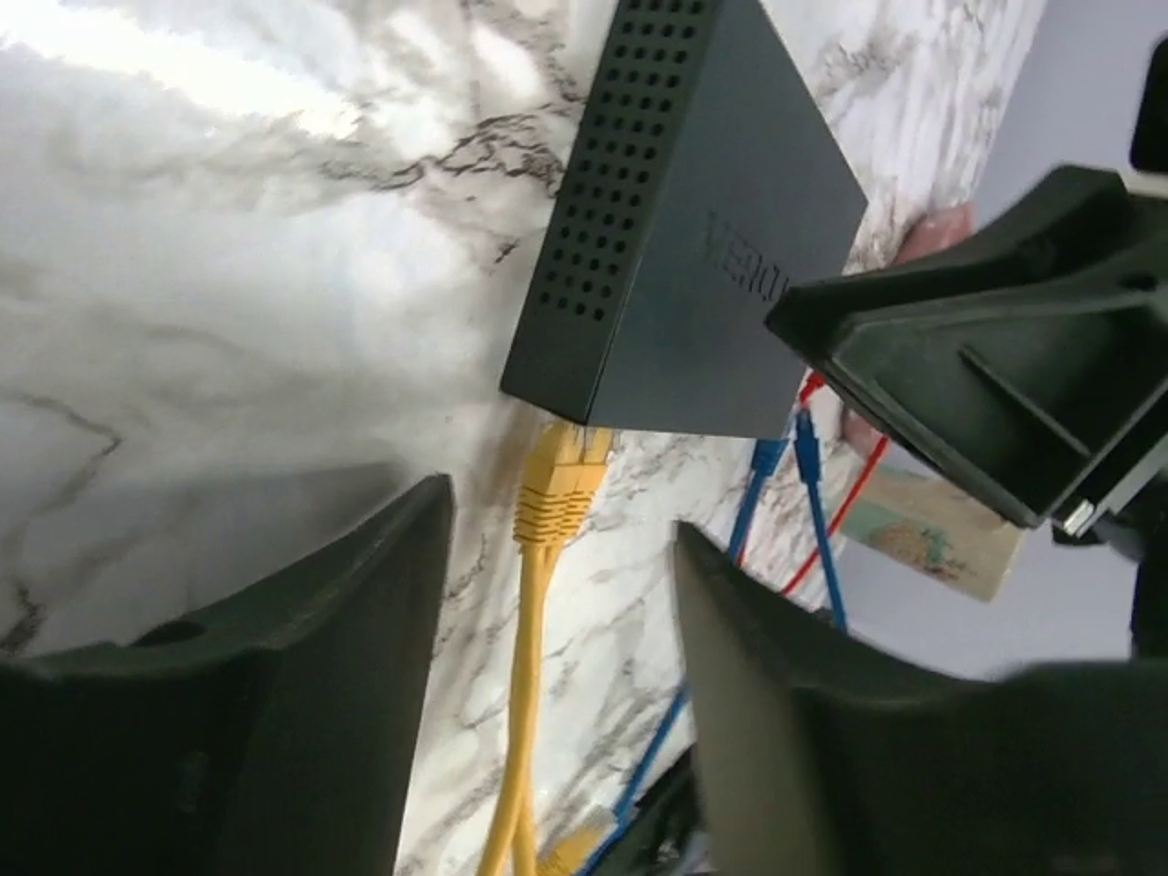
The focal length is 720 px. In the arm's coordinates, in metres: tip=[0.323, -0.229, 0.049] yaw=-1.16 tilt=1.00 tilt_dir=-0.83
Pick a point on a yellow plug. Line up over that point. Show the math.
Yellow plug: pixel (563, 479)
Where the gripper would land: (453, 488)
Gap right in the picture ≈ 0.021 m
Gap up in the picture ≈ -0.005 m
Picture right, in the arm's axes = (cos(yaw), sin(yaw)) = (cos(-1.16), sin(-1.16)) = (0.399, -0.917)
Picture up, in the arm's axes = (-sin(yaw), cos(yaw)) = (0.917, 0.399)
Move = gap right * picture right + gap up * picture up = 0.021 * (0.399, -0.917) + (-0.005) * (0.917, 0.399) = (0.004, -0.021) m
Target = tip + move = (0.323, -0.229) + (0.004, -0.021) = (0.327, -0.250) m
Length of the move = sqrt(0.004^2 + (-0.021)^2) = 0.021 m
Lined up to begin with (within 0.02 m)? 0.021 >= 0.02, so no
